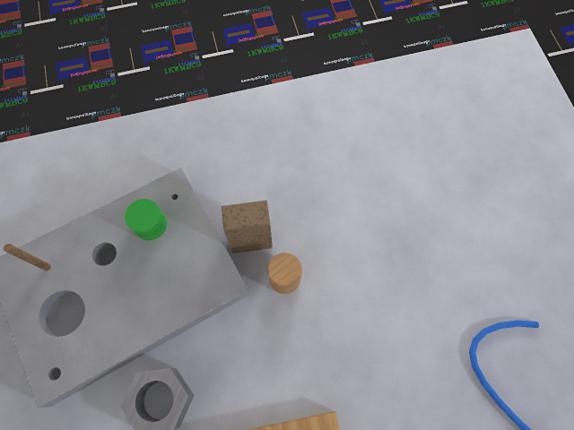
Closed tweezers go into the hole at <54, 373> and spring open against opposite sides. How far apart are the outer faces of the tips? about 8 mm
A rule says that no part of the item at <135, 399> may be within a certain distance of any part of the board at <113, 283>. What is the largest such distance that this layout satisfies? about 12 mm
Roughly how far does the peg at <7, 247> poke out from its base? about 51 mm
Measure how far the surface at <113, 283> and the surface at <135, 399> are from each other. about 81 mm
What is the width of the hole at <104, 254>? about 18 mm
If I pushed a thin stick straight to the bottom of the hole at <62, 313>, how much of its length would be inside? about 11 mm
